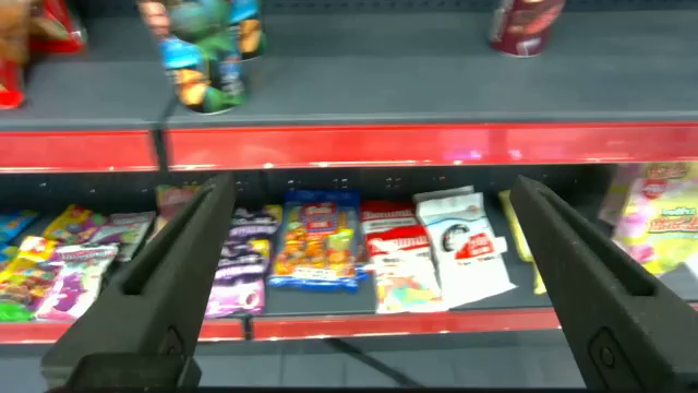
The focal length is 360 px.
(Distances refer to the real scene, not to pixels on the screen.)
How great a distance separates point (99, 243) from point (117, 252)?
0.05m

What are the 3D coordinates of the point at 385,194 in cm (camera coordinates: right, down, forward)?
(8.8, -2.1, 84.4)

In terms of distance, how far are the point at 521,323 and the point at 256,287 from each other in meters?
0.51

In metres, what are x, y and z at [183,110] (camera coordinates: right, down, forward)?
(-0.167, -0.095, 0.363)

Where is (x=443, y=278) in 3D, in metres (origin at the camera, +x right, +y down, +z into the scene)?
(0.181, 0.143, 0.681)

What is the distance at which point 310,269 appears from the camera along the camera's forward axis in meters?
0.68

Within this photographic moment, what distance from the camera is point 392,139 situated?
13.74 inches

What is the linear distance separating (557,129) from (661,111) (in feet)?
0.36

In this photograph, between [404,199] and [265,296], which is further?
[404,199]

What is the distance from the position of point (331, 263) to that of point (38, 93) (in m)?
0.49

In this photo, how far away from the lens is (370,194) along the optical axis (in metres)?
0.84

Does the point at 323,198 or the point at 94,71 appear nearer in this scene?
the point at 94,71

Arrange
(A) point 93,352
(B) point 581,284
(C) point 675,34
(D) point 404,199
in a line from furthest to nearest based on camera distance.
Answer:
1. (D) point 404,199
2. (C) point 675,34
3. (B) point 581,284
4. (A) point 93,352

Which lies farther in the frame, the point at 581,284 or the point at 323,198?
the point at 323,198

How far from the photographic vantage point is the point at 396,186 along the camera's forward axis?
82.8cm

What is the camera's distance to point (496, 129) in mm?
350

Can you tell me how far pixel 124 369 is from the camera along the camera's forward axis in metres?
0.06

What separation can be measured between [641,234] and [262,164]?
698 millimetres

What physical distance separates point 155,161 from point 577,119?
42.6 cm

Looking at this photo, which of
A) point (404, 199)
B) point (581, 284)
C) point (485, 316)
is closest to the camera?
point (581, 284)

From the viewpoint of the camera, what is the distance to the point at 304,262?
68.6cm

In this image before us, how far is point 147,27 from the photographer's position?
518 millimetres

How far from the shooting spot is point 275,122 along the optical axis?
34.9 centimetres
